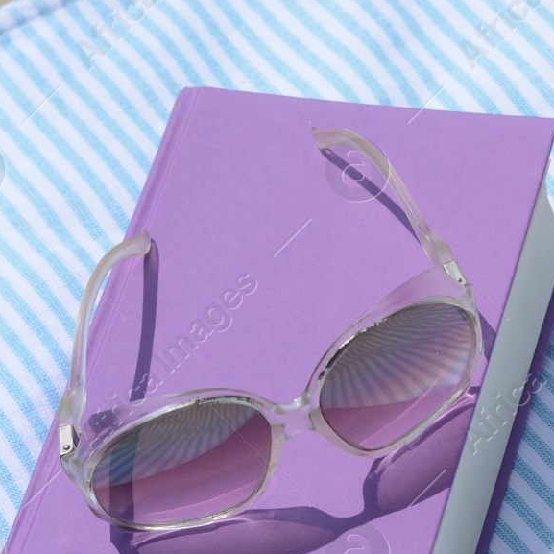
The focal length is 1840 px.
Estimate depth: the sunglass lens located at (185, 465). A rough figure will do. 58 cm.
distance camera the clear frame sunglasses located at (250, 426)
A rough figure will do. 58 cm.
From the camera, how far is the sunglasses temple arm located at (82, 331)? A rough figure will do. 60 cm.
